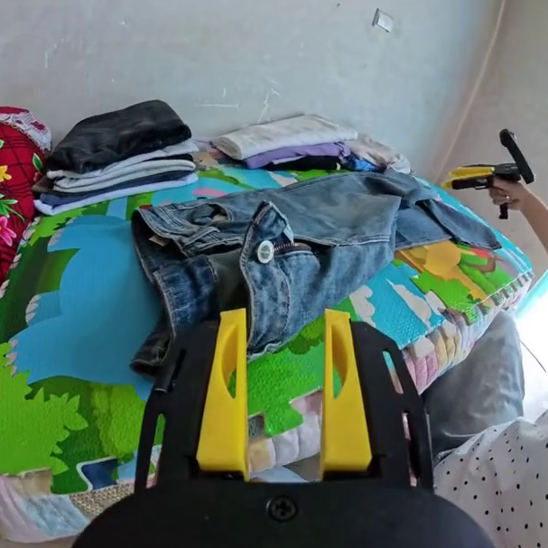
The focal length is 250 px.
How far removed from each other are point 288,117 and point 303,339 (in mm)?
1142

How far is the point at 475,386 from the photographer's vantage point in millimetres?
505

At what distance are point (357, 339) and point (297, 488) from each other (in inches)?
2.52

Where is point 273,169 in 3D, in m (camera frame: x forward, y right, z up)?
(0.859, -0.006, 0.365)

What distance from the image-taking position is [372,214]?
1.797 feet

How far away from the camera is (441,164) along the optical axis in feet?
5.78

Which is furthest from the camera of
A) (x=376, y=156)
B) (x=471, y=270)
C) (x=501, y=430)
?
(x=376, y=156)

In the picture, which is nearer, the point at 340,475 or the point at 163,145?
the point at 340,475

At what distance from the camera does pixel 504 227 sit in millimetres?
1479

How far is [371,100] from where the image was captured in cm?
119.7

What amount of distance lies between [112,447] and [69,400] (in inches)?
3.20

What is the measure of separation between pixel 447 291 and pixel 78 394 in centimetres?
66.8

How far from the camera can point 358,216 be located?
54.8 cm

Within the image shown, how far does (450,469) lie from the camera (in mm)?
295

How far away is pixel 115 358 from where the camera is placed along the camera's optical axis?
27.9cm

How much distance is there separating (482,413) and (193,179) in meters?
1.00

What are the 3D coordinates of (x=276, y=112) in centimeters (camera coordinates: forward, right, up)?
(107.8, 0.3, 75.6)

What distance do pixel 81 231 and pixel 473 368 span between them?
103.1 centimetres

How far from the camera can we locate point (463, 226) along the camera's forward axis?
2.470 feet

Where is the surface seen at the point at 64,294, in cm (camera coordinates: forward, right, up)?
(33.5, -34.0, -2.2)

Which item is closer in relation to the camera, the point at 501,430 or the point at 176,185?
the point at 501,430

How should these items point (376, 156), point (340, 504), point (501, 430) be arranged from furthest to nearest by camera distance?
point (376, 156), point (501, 430), point (340, 504)
